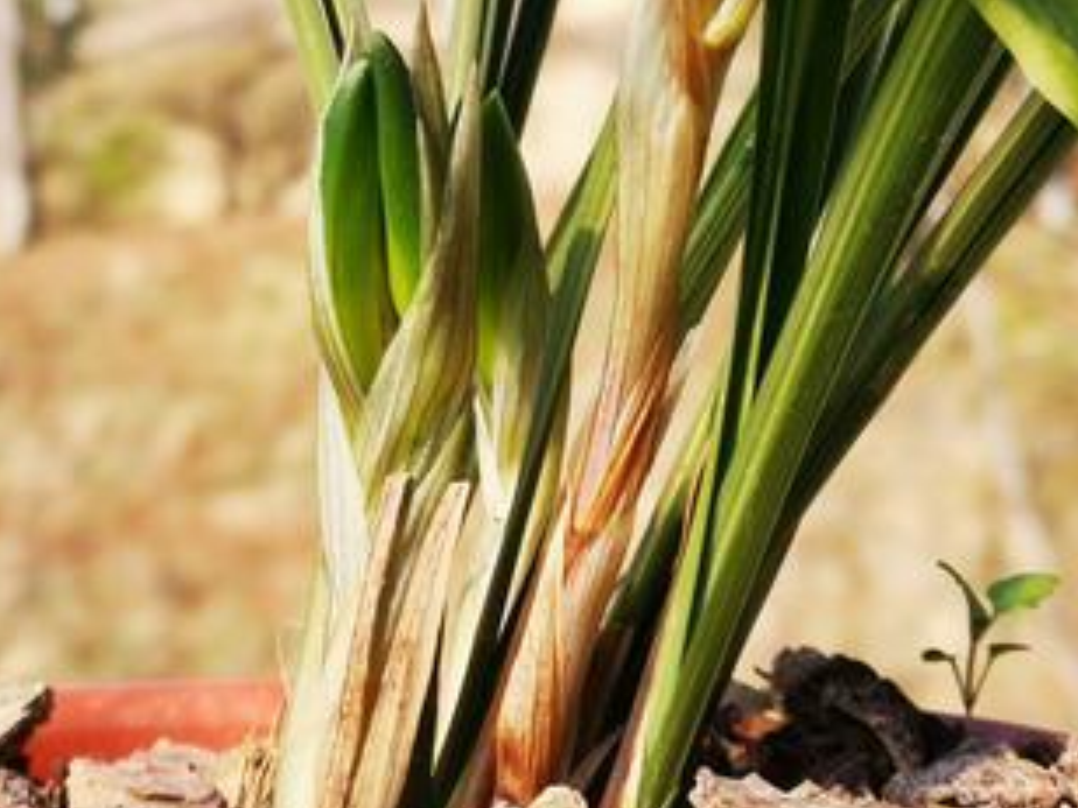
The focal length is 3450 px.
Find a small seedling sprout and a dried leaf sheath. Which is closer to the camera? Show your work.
Small seedling sprout: at (985, 624), depth ≈ 38.7 cm
Dried leaf sheath: at (635, 337), depth ≈ 34.2 cm
Comparison: 34.2 < 38.7
Answer: dried leaf sheath
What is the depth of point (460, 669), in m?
0.349
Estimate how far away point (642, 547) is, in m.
0.352
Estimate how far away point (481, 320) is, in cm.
34.7
